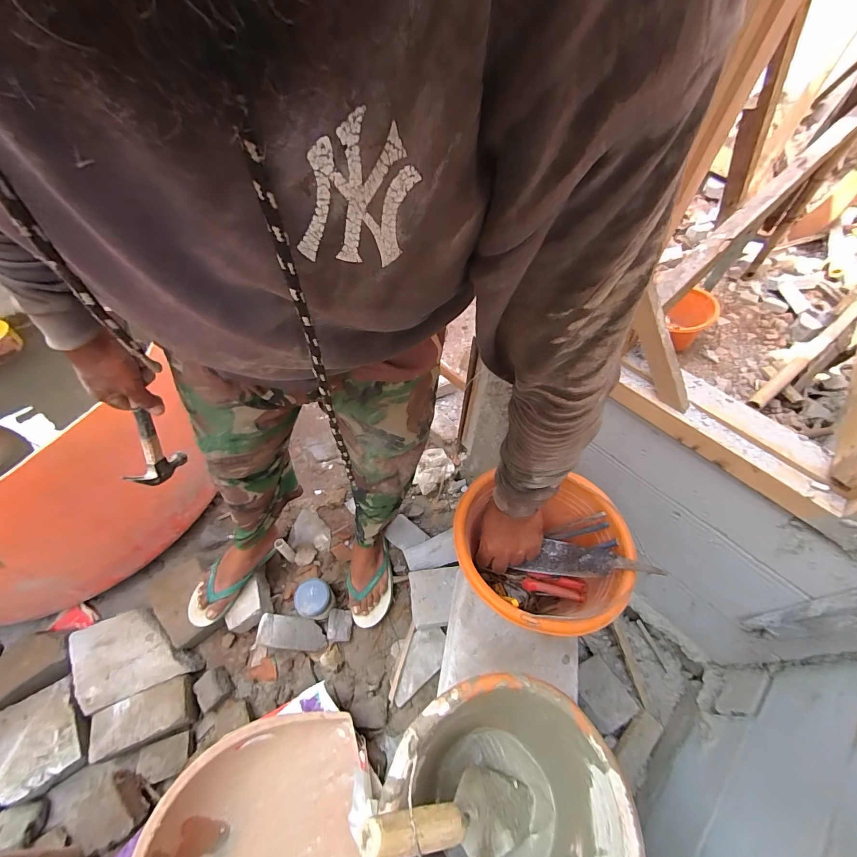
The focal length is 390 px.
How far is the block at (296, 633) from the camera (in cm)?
103.2
